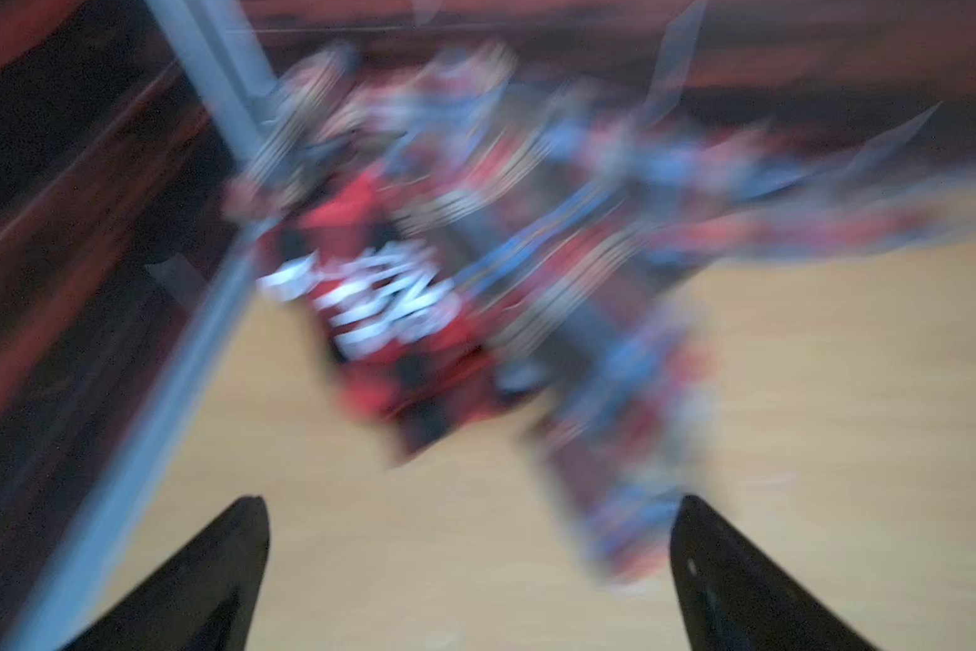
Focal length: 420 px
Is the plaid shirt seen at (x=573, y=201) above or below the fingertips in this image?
above
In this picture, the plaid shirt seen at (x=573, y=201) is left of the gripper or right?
right
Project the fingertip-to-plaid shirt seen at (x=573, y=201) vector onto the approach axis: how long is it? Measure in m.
0.29 m
